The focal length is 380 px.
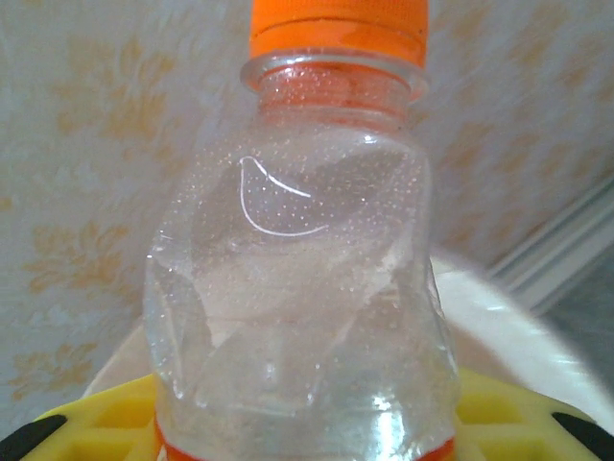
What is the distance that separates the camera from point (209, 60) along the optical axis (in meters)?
0.181

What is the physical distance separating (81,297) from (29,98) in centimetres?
11.8

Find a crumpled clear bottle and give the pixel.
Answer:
[297,288]

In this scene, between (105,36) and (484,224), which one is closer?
(105,36)

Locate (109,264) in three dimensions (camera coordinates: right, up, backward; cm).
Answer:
(-11.2, -1.9, -21.9)

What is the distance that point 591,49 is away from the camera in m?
0.344

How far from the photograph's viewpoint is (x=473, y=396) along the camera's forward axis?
0.221 ft

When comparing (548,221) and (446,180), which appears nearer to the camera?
(446,180)

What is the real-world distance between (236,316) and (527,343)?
0.142m

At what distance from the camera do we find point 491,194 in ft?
1.349

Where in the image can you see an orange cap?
(338, 27)

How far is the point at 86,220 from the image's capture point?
19.6 centimetres

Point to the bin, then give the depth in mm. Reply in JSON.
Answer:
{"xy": [504, 322], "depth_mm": 163}

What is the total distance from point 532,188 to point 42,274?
0.500m

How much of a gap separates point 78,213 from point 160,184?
43 millimetres

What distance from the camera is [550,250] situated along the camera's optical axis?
49.6 cm

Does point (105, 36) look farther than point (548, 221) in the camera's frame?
No

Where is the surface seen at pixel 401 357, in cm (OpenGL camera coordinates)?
(1.6, -2.1, -6.3)

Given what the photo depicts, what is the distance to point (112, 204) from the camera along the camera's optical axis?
0.198 meters

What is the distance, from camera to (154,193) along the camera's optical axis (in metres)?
0.207
